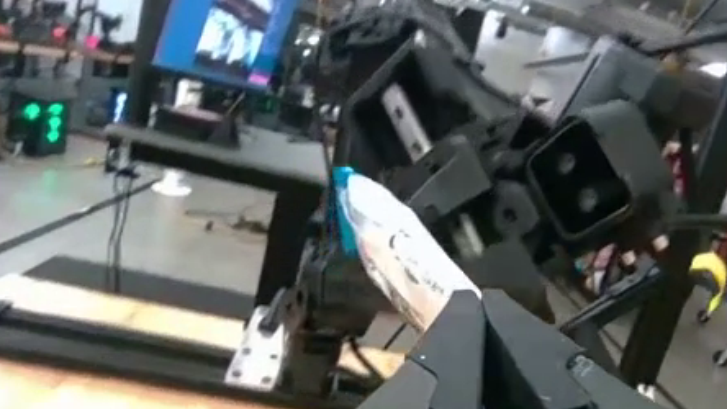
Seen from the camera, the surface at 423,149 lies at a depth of 25.4 centimetres.
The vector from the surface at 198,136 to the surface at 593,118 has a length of 106.9 centimetres.
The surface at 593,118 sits 21.4 centimetres from the camera.
